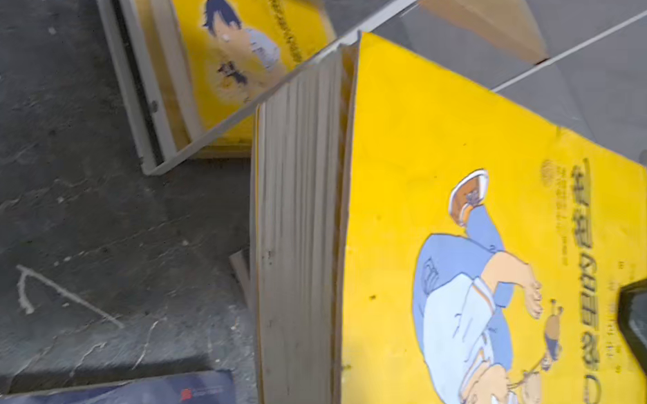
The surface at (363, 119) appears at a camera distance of 12.0 cm.
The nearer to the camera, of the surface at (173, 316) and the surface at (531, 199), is the surface at (531, 199).
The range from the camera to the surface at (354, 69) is 12.0 cm.
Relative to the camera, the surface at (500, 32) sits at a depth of 32.5 cm.
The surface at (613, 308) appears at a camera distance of 23.5 cm.
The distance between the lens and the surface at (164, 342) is 28.2 cm.
